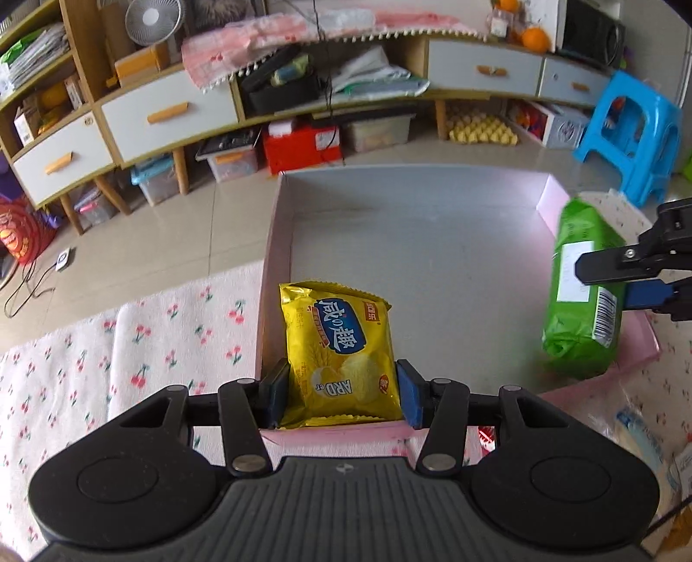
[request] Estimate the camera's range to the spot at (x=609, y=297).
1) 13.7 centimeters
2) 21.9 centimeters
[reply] 1) 13.7 centimeters
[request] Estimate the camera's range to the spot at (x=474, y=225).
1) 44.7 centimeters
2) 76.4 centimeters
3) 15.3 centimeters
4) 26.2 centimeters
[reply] 4) 26.2 centimeters
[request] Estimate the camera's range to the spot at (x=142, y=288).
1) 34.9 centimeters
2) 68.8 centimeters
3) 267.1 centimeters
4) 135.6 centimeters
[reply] 2) 68.8 centimeters
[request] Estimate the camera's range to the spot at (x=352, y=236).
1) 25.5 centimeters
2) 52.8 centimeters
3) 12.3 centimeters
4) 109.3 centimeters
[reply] 1) 25.5 centimeters
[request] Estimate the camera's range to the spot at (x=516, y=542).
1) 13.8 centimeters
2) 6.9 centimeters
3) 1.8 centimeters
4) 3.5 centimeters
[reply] 4) 3.5 centimeters
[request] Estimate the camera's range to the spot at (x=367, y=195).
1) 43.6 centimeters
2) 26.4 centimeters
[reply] 2) 26.4 centimeters
